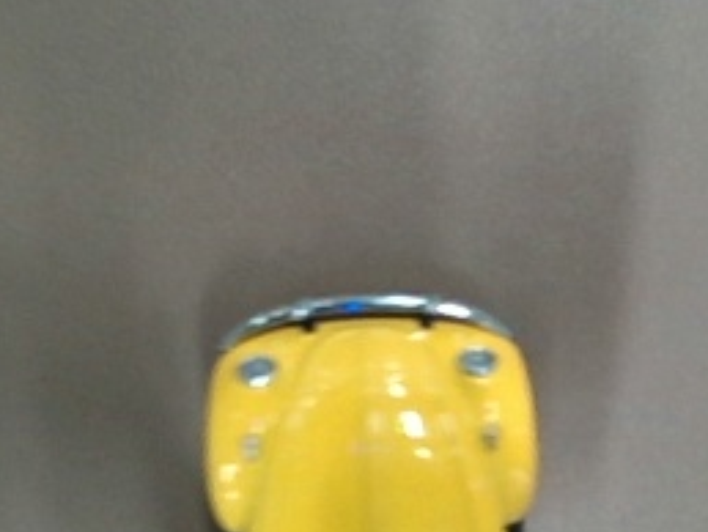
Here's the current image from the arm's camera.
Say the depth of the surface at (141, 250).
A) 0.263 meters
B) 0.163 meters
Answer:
B) 0.163 meters
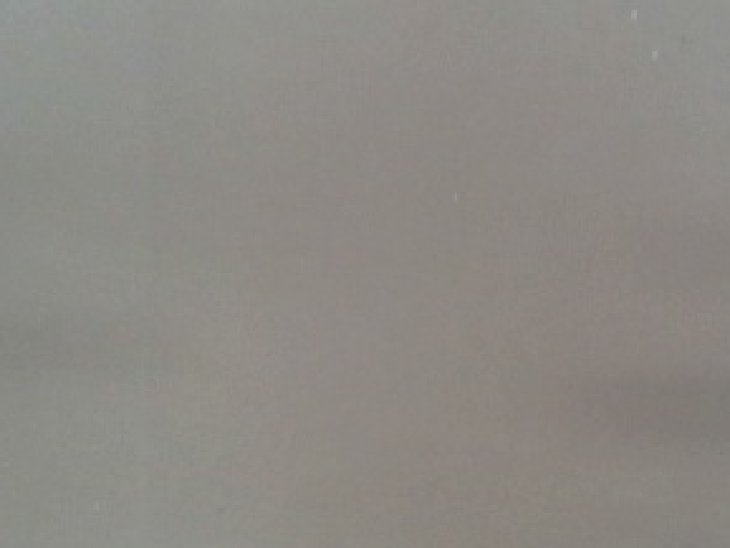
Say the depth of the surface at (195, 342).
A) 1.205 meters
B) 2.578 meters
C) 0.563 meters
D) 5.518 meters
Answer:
C) 0.563 meters
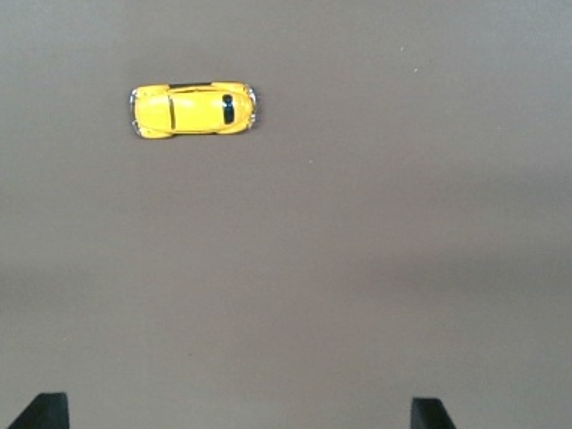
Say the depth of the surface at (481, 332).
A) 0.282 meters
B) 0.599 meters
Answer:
B) 0.599 meters
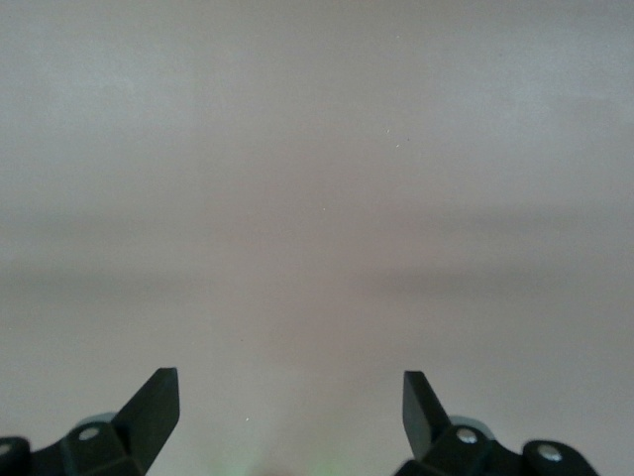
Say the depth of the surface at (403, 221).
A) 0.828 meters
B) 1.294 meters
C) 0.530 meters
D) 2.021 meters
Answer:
C) 0.530 meters
